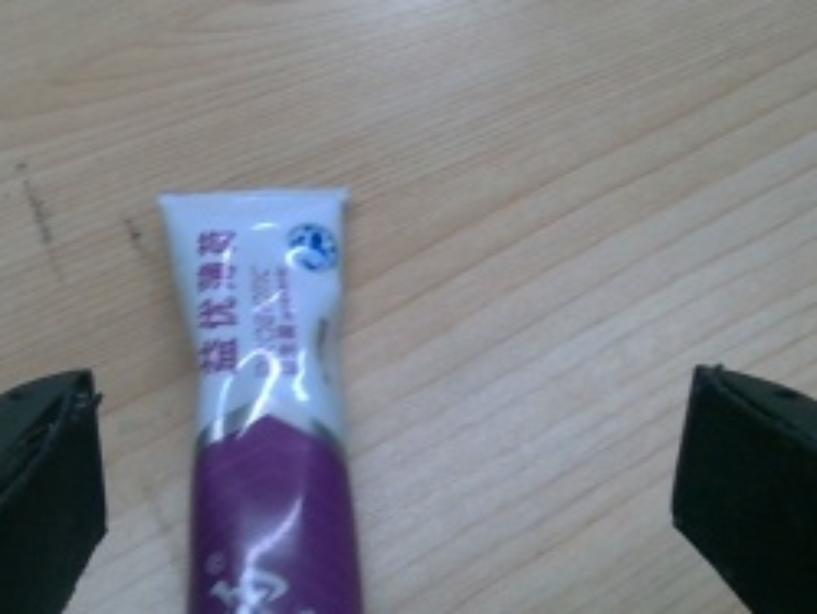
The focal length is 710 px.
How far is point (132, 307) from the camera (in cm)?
17.4
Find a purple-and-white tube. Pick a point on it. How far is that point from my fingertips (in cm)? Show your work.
Where the fingertips would meet: pixel (372, 411), depth ~ 11.4 cm
Purple-and-white tube: pixel (273, 513), depth ~ 12.7 cm
Ahead = object depth - fingertip depth = 12.7 - 11.4 = 1.3 cm
Right of the fingertips ~ -1.6 cm
Down from the fingertips ~ 1.9 cm
Straight-line distance = sqrt(ahead**2 + right**2 + down**2) = sqrt(1.3**2 + (-1.6)**2 + 1.9**2) = 2.8 cm
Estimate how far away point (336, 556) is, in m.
0.127
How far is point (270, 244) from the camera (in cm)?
16.1
